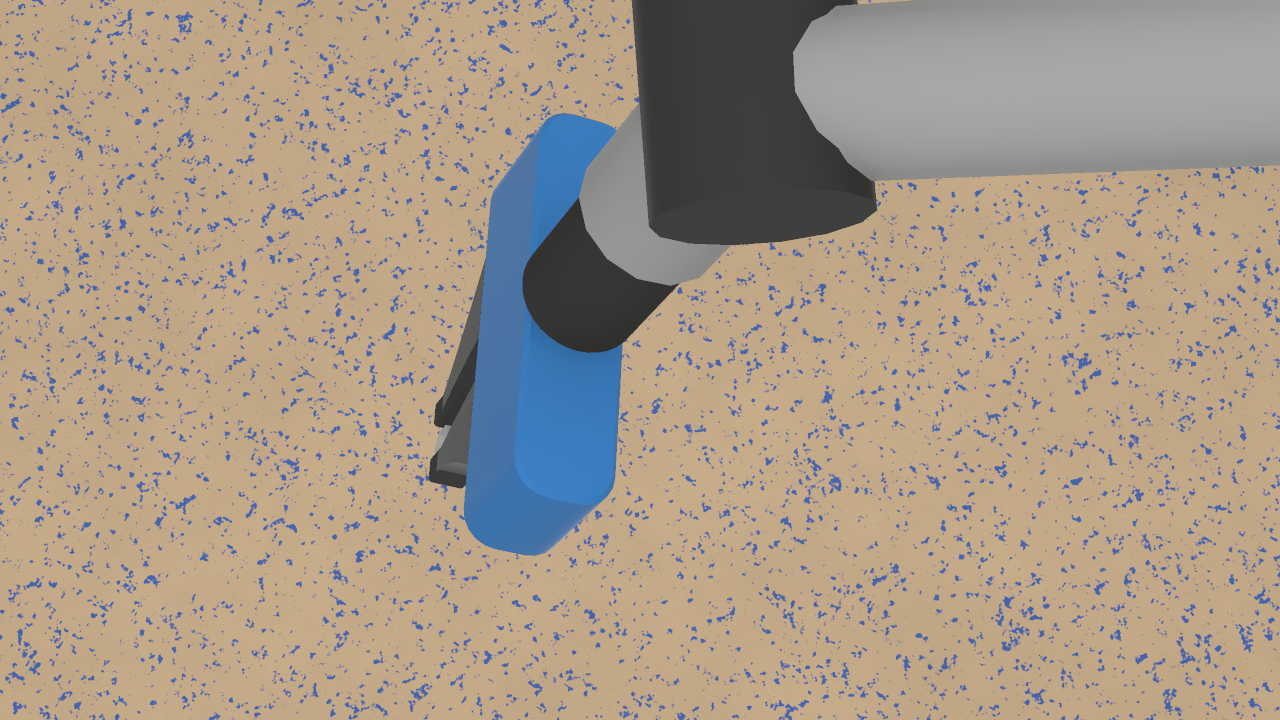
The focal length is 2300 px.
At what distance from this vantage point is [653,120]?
63.9 centimetres

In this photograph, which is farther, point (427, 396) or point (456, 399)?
point (427, 396)

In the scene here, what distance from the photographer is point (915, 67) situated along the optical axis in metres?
0.61

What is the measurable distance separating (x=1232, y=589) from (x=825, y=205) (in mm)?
421

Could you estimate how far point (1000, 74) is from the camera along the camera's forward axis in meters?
0.60

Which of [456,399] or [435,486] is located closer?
[456,399]

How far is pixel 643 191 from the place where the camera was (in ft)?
2.20

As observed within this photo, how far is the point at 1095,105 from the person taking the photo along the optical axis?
59.3 cm

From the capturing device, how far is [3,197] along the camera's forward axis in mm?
1014

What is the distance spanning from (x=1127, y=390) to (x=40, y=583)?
0.47 m

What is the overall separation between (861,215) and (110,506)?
45.7cm

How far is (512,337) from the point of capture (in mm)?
760

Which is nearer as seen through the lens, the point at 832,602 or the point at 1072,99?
the point at 1072,99

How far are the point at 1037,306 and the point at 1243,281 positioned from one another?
0.09m

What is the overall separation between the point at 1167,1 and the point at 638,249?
0.581 ft

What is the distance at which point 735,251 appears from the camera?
39.67 inches

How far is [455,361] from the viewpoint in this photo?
0.85 m

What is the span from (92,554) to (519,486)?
0.33 meters

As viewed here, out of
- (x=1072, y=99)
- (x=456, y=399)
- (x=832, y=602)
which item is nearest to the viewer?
(x=1072, y=99)

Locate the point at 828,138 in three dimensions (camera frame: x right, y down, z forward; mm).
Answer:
(51, -60, 624)

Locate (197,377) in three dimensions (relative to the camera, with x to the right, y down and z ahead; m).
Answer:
(-0.192, 0.008, 0.999)

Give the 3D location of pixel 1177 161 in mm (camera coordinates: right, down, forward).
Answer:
(140, -52, 600)

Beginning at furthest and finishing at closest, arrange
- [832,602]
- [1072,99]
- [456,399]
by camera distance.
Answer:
1. [832,602]
2. [456,399]
3. [1072,99]
